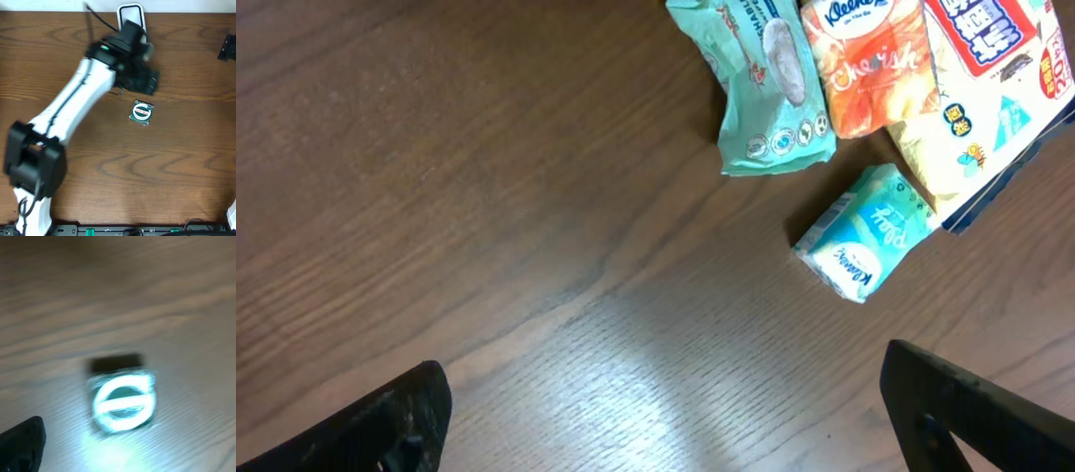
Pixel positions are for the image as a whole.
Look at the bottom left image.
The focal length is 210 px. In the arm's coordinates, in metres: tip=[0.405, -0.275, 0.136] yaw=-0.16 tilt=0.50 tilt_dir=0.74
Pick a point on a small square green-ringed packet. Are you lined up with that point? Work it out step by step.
Small square green-ringed packet: pixel (123, 402)
Where the gripper would land: (99, 376)
Offset right in the picture ≈ 0.026 m
Offset up in the picture ≈ -0.030 m
Picture right, in the arm's axes = (cos(yaw), sin(yaw)) = (cos(-0.16), sin(-0.16)) = (0.987, -0.159)
Picture up, in the arm's axes = (-sin(yaw), cos(yaw)) = (0.159, 0.987)
Move = offset right · picture right + offset up · picture up = 0.026 · (0.987, -0.159) + (-0.030) · (0.159, 0.987) = (0.021, -0.034) m
Target = tip + move = (0.405, -0.275) + (0.021, -0.034) = (0.426, -0.309) m
Distance to move = √(0.021² + (-0.034)²) = 0.040 m
Lined up (within 0.02 m)? 0.040 ≥ 0.02, so no
